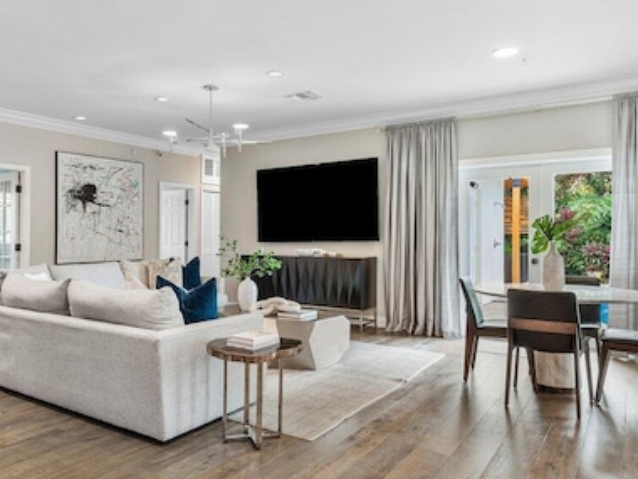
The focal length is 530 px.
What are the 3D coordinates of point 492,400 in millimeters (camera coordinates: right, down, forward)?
(1185, 1130, 3931)

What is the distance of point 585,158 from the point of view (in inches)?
232

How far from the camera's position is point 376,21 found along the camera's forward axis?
3747 millimetres

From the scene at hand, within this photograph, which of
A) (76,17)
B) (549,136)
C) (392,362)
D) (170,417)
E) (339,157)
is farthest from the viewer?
(339,157)

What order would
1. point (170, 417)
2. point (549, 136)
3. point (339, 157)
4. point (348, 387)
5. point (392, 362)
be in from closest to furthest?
point (170, 417)
point (348, 387)
point (392, 362)
point (549, 136)
point (339, 157)

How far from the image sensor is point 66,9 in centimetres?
329

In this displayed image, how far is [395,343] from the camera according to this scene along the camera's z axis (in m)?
5.85

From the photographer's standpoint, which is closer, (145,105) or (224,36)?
(224,36)

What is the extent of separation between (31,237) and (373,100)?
4354 millimetres

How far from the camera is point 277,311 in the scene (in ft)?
15.1

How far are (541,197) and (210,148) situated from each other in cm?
360

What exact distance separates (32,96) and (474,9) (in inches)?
169

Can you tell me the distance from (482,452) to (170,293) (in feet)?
6.23

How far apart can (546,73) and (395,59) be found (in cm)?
147

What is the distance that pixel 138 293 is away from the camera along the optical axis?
2981 millimetres

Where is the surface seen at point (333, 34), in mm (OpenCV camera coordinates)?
(83, -1491, 3964)

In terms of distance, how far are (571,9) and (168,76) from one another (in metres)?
3.17

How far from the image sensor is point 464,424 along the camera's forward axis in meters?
3.42

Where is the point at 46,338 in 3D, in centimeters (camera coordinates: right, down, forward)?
(-177, 64, 325)

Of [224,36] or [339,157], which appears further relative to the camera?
[339,157]

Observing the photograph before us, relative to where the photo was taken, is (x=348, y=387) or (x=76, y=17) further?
(x=348, y=387)

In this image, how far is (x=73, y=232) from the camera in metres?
6.61

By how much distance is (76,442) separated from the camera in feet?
9.15
